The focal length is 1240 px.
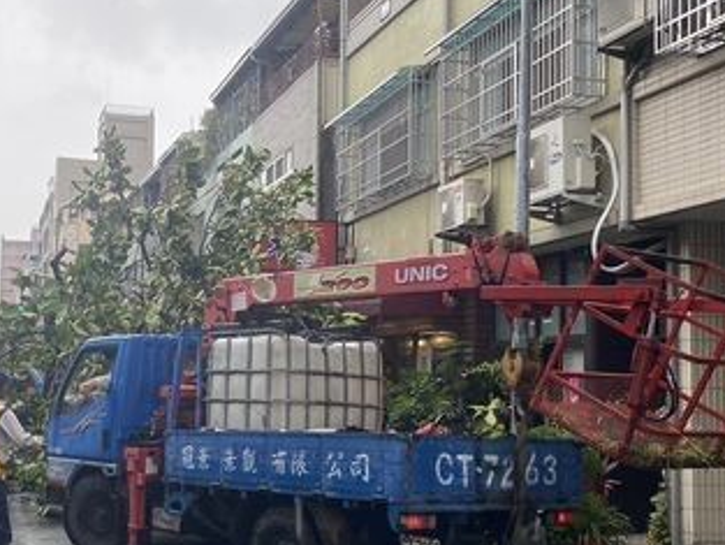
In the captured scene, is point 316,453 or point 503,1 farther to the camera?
point 503,1

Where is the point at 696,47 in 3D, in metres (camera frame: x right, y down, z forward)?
(2.95, -2.00, 11.49)

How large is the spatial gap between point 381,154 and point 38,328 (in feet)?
19.5

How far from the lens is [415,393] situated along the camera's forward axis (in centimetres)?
1505

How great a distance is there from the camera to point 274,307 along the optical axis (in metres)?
11.0

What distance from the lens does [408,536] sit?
876cm

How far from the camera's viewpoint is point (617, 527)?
11.8 metres

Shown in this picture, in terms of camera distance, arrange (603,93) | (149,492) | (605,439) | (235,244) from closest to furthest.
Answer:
(605,439) < (149,492) < (603,93) < (235,244)

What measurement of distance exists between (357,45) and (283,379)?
1181 centimetres

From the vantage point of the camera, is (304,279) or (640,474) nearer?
(304,279)

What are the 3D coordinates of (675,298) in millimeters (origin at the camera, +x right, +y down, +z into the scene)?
(2396, 198, 9897)

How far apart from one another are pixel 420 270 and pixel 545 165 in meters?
4.29

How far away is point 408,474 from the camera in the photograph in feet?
28.0

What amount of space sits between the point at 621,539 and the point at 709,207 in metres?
3.28

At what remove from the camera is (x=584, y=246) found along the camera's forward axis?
14.6 metres

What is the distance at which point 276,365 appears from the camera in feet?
34.1

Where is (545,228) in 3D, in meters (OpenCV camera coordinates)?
(2.05, -0.49, 14.32)

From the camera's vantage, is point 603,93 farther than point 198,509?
Yes

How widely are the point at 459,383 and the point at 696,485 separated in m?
3.32

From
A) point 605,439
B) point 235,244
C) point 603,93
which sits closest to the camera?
point 605,439

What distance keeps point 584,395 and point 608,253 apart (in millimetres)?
1038

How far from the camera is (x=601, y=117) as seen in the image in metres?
13.4

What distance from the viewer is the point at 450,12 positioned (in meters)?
17.1
